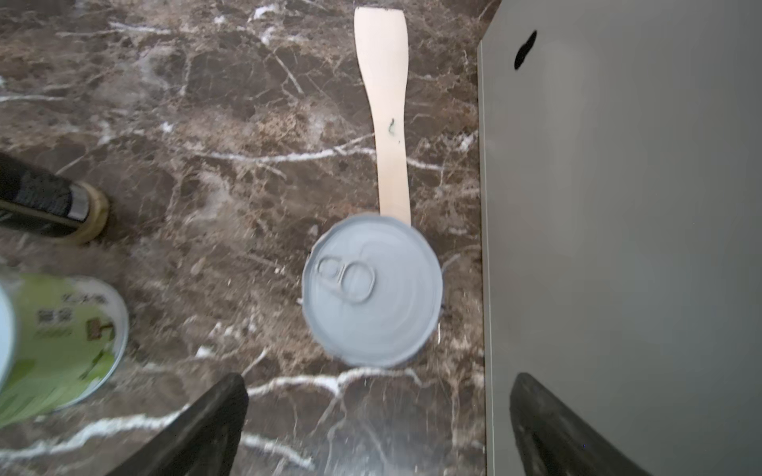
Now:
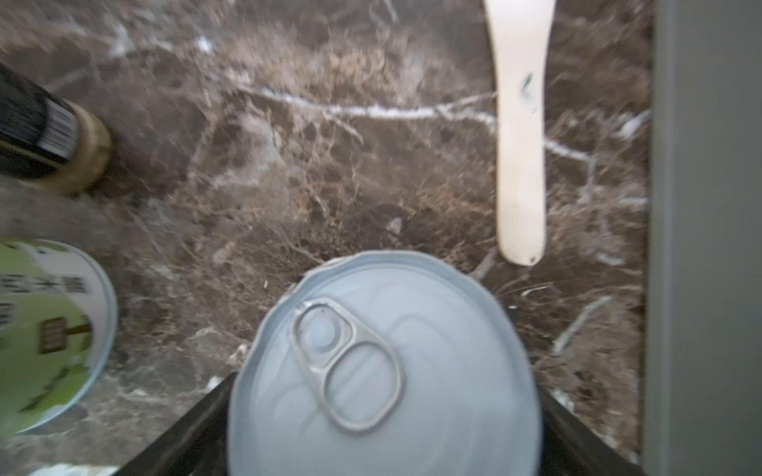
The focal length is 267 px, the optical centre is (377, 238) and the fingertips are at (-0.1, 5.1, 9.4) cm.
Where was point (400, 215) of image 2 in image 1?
[316, 223]
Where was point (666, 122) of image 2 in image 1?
[484, 137]
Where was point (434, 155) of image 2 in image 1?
[335, 180]
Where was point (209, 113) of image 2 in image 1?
[176, 174]
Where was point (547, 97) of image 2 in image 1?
[407, 132]
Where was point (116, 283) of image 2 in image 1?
[125, 297]
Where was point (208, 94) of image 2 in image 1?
[173, 161]
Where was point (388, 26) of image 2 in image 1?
[296, 98]
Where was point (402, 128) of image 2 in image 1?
[312, 165]
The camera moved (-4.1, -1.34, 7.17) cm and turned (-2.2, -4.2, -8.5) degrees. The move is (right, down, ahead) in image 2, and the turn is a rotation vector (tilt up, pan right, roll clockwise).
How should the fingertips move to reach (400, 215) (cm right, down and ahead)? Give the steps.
Same point in image 1: (316, 223)
Lens distortion: small
Corrected for the turn = (316, 223) rotated by (2.2, 4.2, 8.5) degrees = (340, 206)
Shift in x = 340 − 400 = -60 px
Pixels from centre = 340 − 377 = -37 px
Depth = (focal length × move right − pixels from centre × move ahead) / shift = (267 × (-4.1) − (-37) × 7.17) / (-60) = (-1094.7 − (-265.29)) / (-60) = -829.41 / (-60) = 13.8 cm
Right of the camera = (x − centre x) × depth / focal length = (400 − 377) × 13.8 / 267 = 1.2 cm
Down from the camera = (y − centre y) × depth / focal length = (215 − 238) × 13.8 / 267 = -1.2 cm
From the fingertips = (right, down, depth) − fingertips = (1.2, -1.2, 13.8) − (-0.1, 5.1, 9.4) = (1.3, -6.3, 4.4) cm
Between the fingers? no
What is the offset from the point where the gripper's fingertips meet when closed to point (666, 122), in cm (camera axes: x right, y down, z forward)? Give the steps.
Same point in image 1: (484, 137)
Lens distortion: small
Corrected for the turn = (484, 137) rotated by (2.2, 4.2, 8.5) degrees = (525, 141)
Shift in x = 525 − 666 = -141 px
Pixels from centre = 525 − 377 = 148 px
Depth = (focal length × move right − pixels from centre × move ahead) / shift = (267 × (-4.1) − 148 × 7.17) / (-141) = (-1094.7 − 1061.16) / (-141) = -2155.86 / (-141) = 15.3 cm
Right of the camera ≈ 16.6 cm
Down from the camera ≈ -6.2 cm
From the fingertips = (right, down, depth) − fingertips = (16.6, -6.2, 15.3) − (-0.1, 5.1, 9.4) = (16.7, -11.3, 5.9) cm
Between the fingers? no
